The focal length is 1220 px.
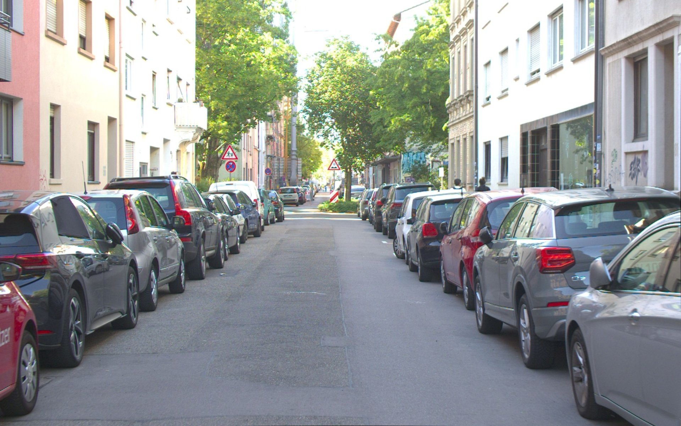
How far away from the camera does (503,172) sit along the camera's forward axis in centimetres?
4042

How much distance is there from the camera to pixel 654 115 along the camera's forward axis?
72.8 ft

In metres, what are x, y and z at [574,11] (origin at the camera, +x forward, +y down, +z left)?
(28.62, -4.62, -5.57)

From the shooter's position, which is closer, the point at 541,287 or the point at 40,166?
the point at 541,287

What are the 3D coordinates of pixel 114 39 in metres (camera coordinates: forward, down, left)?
(34.64, -4.78, 6.38)

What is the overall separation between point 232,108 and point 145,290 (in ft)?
164

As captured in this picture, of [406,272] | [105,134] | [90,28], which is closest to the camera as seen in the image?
[406,272]

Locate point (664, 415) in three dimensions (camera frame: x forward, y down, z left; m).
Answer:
(6.83, 1.15, -1.83)

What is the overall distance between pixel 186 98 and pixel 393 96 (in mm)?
13050

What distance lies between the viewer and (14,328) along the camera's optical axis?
25.2 feet

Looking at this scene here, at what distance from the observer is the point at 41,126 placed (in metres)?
26.3

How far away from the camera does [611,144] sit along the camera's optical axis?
23887mm

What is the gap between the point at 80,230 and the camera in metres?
11.1

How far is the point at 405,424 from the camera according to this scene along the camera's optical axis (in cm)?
790

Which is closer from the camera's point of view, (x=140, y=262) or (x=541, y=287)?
(x=541, y=287)

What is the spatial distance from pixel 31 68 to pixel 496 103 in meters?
21.1

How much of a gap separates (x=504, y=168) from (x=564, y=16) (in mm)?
10470

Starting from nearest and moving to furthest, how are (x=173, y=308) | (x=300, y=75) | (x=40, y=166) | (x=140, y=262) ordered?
(x=140, y=262), (x=173, y=308), (x=40, y=166), (x=300, y=75)

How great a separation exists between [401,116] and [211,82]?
10154 mm

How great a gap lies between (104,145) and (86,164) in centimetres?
335

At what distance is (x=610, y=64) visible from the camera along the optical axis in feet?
78.9

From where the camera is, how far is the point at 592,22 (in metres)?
26.9

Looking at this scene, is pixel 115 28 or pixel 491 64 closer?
pixel 115 28
